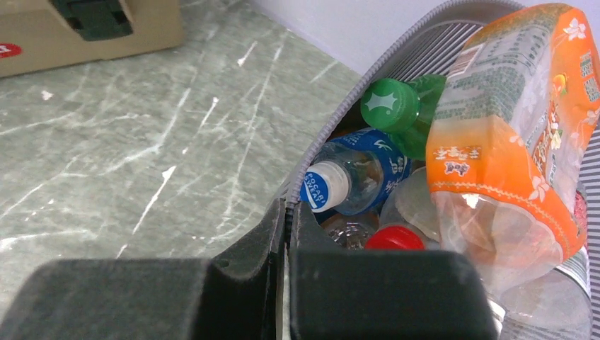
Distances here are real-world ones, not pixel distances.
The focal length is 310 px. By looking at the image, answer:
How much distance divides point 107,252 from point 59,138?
156mm

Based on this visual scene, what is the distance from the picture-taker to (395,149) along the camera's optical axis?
0.692ft

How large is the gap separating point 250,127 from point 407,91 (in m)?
0.310

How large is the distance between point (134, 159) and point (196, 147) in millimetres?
80

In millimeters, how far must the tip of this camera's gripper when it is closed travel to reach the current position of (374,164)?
79

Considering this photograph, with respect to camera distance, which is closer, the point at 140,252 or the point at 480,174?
the point at 480,174

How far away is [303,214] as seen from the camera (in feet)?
0.394

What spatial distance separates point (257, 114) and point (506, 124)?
0.363 m

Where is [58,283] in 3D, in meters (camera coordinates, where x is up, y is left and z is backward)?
(-0.012, 0.025, -0.031)

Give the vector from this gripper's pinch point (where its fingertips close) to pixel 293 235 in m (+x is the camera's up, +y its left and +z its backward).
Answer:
(-0.003, -0.002, 0.050)

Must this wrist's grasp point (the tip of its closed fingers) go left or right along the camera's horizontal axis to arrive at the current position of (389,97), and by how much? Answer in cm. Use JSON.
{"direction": "right", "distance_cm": 5.2}

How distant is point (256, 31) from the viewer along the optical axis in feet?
1.547

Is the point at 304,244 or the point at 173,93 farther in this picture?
the point at 173,93

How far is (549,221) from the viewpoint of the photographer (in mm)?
132

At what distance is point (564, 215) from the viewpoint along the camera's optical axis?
140 millimetres

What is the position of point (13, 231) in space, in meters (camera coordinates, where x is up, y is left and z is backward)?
(-0.073, 0.342, -0.356)

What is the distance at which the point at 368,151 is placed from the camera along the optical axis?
0.678 feet

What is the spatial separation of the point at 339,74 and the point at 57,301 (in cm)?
50.2

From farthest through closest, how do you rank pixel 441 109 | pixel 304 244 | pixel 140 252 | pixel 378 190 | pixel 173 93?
pixel 173 93 → pixel 140 252 → pixel 378 190 → pixel 441 109 → pixel 304 244

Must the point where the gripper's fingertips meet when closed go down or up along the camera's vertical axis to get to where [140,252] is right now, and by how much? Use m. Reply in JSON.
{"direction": "down", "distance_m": 0.087}

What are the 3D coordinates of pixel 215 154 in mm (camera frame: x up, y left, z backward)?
(20, 126, -429)

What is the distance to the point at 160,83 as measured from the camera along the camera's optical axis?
16.69 inches

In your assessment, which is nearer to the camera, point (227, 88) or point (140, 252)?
point (140, 252)

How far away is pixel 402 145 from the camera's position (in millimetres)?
198

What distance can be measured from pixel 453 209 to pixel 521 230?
0.029 meters

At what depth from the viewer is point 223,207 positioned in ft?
1.379

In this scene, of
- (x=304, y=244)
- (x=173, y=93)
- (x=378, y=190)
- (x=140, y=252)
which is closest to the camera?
(x=304, y=244)
